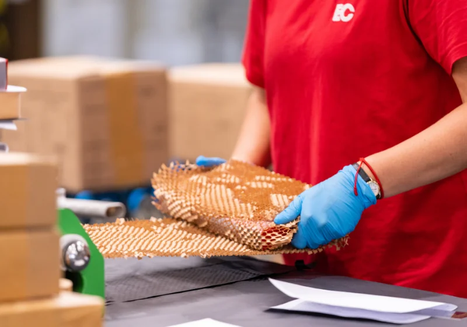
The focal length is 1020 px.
Estimate how far from the lens the honeycomb kraft paper at 208,214 is.
Roughly 136 centimeters from the viewpoint.
Please compute the straight-line distance between the red braided bracelet at 372,172 and the honeycomb kraft paper at 208,214.
That's roughly 22 centimeters.
Camera-to-watch range?
Around 135 centimeters.
Going by depth from the camera, is the metal roller at 90,207 the nearer one relative to the point at 11,96? Reply YES or NO.
NO
The watch at 369,181 from the metal roller at 90,207, distance?
That's roughly 41 centimeters.
Calculate the distance from the point at 457,3 to the blue latex glove at 328,209.
Close to 32 centimeters.
Work out how far the blue latex glove at 328,209 is from the camera's viewpoint.
The depth is 131 centimeters.
